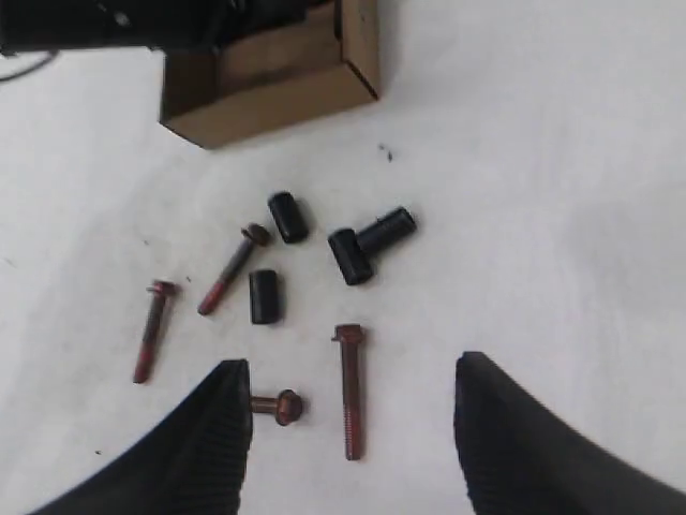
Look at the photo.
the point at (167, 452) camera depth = 0.081 meters.
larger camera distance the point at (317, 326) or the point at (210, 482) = The point at (317, 326).
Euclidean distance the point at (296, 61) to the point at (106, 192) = 0.195 meters.
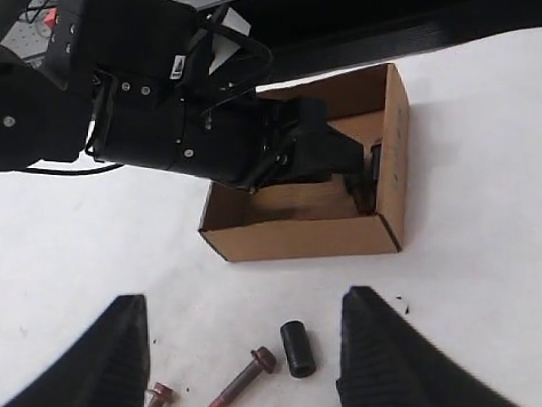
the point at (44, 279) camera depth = 0.571 meters.
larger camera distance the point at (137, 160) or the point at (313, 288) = The point at (313, 288).
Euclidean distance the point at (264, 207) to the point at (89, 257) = 0.194 meters.
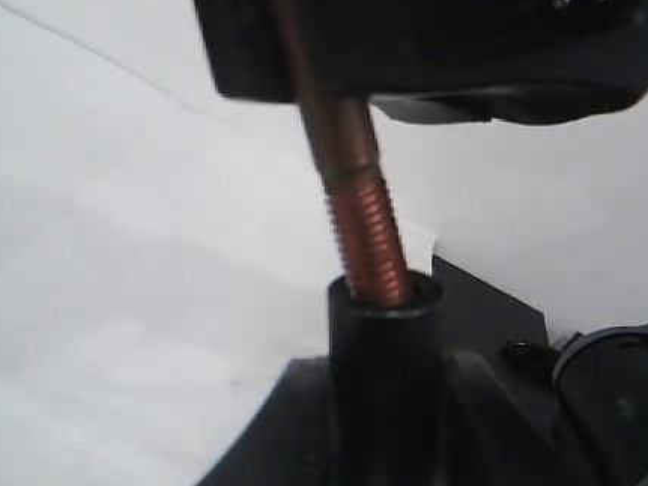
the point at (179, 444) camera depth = 0.407 meters.
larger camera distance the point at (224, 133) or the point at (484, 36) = The point at (224, 133).
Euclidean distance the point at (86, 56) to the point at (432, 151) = 0.325 meters.
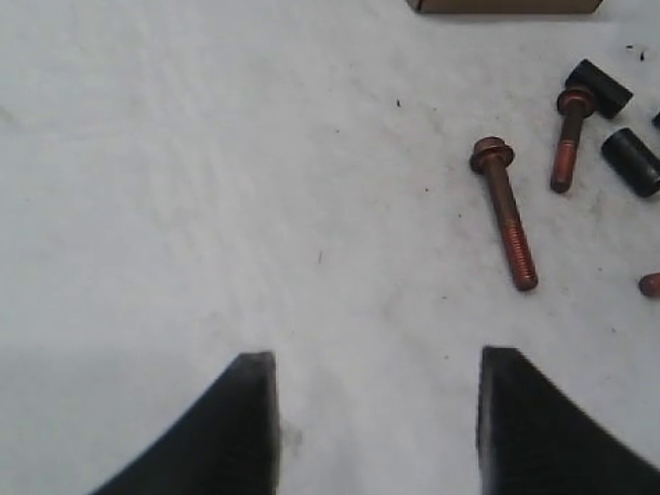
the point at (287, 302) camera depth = 0.234 meters.
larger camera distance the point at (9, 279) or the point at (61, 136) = The point at (61, 136).
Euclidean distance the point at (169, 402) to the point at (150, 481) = 0.126 meters.
